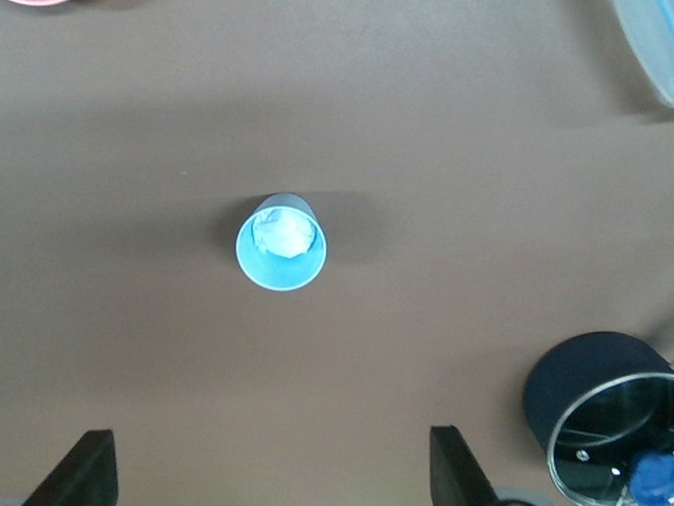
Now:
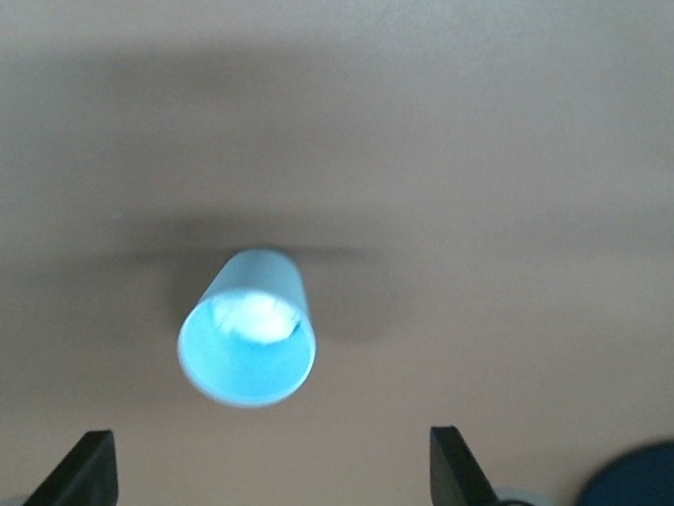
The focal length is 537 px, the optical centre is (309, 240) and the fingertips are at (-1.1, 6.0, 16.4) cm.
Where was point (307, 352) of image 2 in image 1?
[320, 255]
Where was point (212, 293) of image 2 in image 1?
[258, 211]
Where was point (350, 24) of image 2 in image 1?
[341, 35]
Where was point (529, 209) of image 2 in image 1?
[469, 159]
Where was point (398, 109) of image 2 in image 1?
[375, 92]
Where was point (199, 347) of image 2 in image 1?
[247, 257]
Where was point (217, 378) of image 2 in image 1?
[259, 275]
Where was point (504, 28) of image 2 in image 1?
[443, 35]
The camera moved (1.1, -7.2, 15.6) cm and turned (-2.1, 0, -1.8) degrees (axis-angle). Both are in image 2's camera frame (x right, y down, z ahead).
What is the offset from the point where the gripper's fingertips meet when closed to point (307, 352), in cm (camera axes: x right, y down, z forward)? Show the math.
In image 1: (320, 255)
Lens distortion: small
With the camera's turn undone = (320, 255) rotated by (2.1, 0, 1.8) degrees = (320, 236)
Shift in y = 236 - 352 = -116 px
Pixels from centre = 236 - 240 = -4 px
Depth = (focal length * move down - pixels from centre * move ahead) / shift = (537 * (-7.2) - (-4) * 15.6) / (-116) = (-3866.4 - (-62.4)) / (-116) = -3804 / (-116) = 32.8 cm
Right of the camera = (x - centre x) * depth / focal length = (307 - 309) * 32.8 / 537 = -0.1 cm
Down from the camera = (y - centre y) * depth / focal length = (352 - 240) * 32.8 / 537 = 6.8 cm
Offset = (right, down, depth) - fingertips = (-0.1, 6.8, 32.8) - (-1.1, 6.0, 16.4) = (1.0, 0.8, 16.4) cm
If I closed now, would that point be between the fingertips? no
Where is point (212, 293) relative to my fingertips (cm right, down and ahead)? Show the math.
In image 1: (258, 211)
Lens distortion: small
With the camera's turn undone = (258, 211) rotated by (2.1, 0, 1.8) degrees = (259, 190)
Shift in y = 190 - 293 = -103 px
Pixels from centre = 190 - 240 = -50 px
Depth = (focal length * move down - pixels from centre * move ahead) / shift = (537 * (-7.2) - (-50) * 15.6) / (-103) = (-3866.4 - (-780)) / (-103) = -3086.4 / (-103) = 30.0 cm
Right of the camera = (x - centre x) * depth / focal length = (212 - 309) * 30.0 / 537 = -5.4 cm
Down from the camera = (y - centre y) * depth / focal length = (293 - 240) * 30.0 / 537 = 3.0 cm
Offset = (right, down, depth) - fingertips = (-5.4, 3.0, 30.0) - (-1.1, 6.0, 16.4) = (-4.3, -3.0, 13.6) cm
If I closed now, would that point be between the fingertips? no
